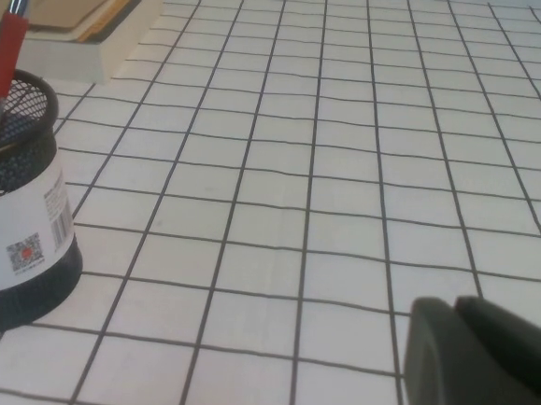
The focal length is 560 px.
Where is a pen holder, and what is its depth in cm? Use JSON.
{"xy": [12, 258], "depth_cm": 25.6}
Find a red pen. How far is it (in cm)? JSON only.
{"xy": [14, 22], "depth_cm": 25.2}
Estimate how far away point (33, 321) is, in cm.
28.3
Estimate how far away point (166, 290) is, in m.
0.301
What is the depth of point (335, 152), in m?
0.411
